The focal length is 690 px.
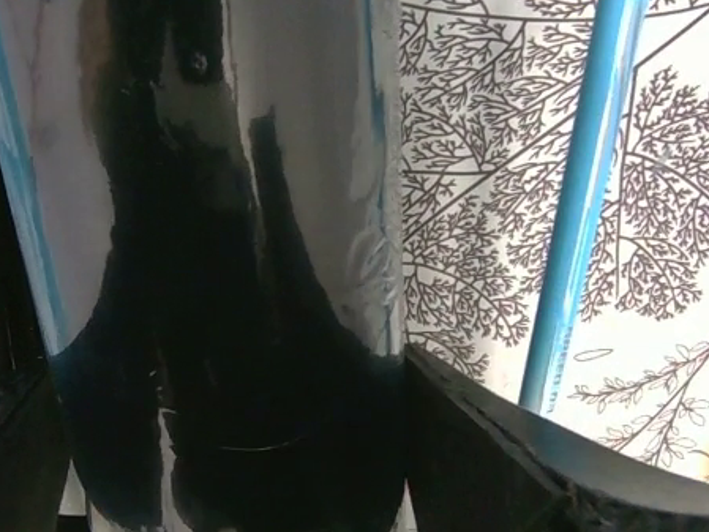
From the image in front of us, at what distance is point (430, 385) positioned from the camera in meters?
0.12

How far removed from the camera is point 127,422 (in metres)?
0.11

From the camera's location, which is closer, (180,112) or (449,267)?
(180,112)

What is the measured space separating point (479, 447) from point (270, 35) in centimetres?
6.4

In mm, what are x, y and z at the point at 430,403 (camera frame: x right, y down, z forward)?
(13, 24, 123)

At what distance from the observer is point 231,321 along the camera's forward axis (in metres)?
0.10

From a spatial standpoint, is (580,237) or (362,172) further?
(580,237)

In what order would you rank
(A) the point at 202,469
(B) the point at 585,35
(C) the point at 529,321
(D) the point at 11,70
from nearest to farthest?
(D) the point at 11,70 → (A) the point at 202,469 → (B) the point at 585,35 → (C) the point at 529,321

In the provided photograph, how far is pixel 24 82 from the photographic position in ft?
0.29

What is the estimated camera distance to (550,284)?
0.555 feet

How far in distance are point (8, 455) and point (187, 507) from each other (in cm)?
3.1

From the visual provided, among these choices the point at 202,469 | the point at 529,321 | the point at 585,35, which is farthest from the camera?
the point at 529,321

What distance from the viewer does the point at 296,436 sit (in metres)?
0.11

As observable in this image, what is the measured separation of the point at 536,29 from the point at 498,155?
0.087 ft

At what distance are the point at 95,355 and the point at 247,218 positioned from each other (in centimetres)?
3.4

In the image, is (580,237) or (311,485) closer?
(311,485)

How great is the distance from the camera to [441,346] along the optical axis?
0.17 meters

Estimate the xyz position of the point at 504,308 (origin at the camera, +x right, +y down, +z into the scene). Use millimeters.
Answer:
(35, 10, 170)

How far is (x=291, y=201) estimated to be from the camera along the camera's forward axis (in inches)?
3.88

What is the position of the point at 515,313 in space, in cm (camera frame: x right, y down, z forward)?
(3.7, 1.1, 17.1)

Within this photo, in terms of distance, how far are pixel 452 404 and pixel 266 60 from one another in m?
0.06

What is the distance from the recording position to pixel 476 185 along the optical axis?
158 millimetres
